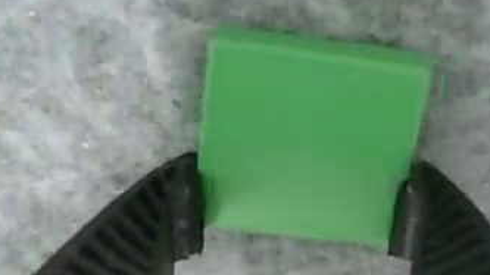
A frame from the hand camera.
Q1. Compared to 20mm, is the green square wider?
A1. Yes.

Q2. Estimate depth: the green square.
A2. 111mm.

